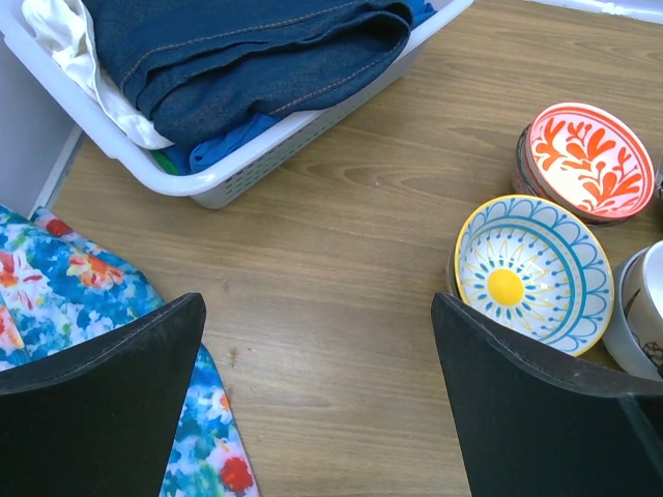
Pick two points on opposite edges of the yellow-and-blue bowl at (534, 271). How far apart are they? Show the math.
Actual size ≈ 12.1 cm
Edge pixels: (459, 233), (613, 302)
Apparent size = √((613 − 459)² + (302 − 233)²) = 169 px
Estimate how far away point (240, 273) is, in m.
0.35
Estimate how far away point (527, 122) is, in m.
0.44
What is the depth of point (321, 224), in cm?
37.4
